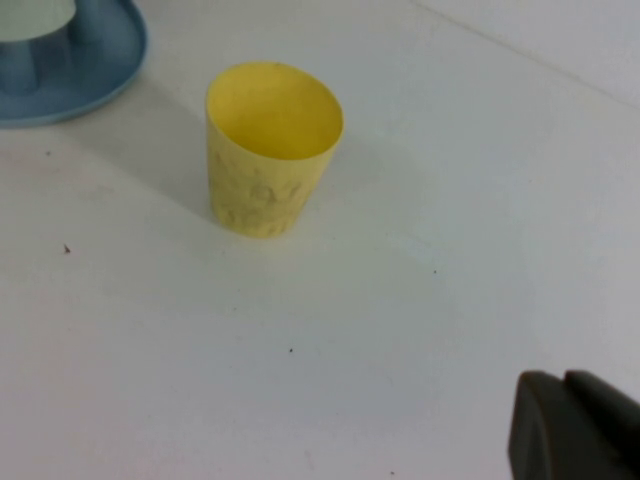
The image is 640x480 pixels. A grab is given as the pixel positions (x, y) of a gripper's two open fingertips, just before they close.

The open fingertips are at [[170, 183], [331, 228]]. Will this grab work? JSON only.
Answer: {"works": false, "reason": "slips"}

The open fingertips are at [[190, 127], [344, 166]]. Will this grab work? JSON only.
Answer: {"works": true}

